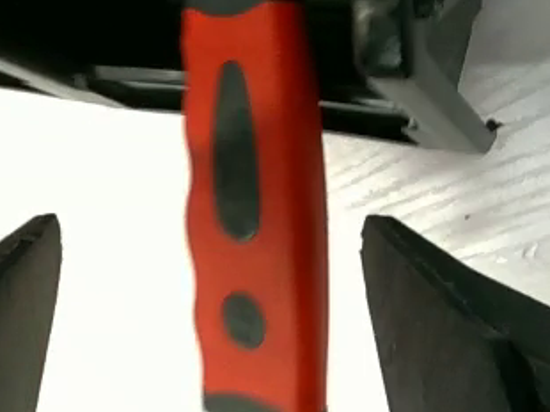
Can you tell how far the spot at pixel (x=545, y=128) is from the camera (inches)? 7.2 in
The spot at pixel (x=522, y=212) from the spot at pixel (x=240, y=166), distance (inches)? 3.4 in
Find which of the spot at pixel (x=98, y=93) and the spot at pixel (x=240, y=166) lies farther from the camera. the spot at pixel (x=98, y=93)
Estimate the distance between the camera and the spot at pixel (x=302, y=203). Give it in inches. 6.1 in
